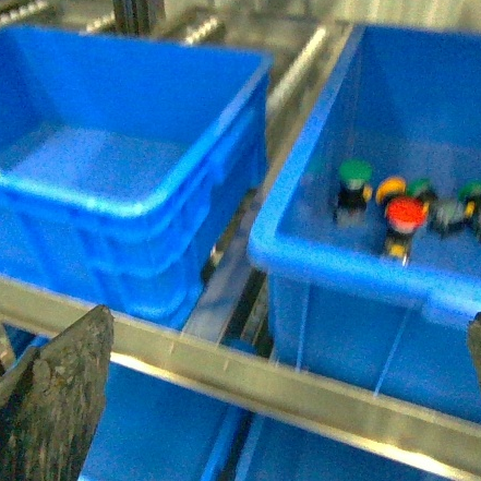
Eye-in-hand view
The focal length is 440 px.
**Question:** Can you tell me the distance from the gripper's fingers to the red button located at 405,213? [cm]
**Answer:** Roughly 41.2 cm.

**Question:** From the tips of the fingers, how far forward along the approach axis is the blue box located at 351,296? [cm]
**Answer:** Roughly 14.6 cm.

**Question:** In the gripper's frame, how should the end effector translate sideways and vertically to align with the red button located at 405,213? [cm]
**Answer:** Right by 16.4 cm, down by 15.8 cm.

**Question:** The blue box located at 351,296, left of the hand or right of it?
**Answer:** Right.

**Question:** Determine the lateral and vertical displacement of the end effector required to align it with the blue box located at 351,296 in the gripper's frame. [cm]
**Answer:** Right by 5.9 cm, down by 11.3 cm.

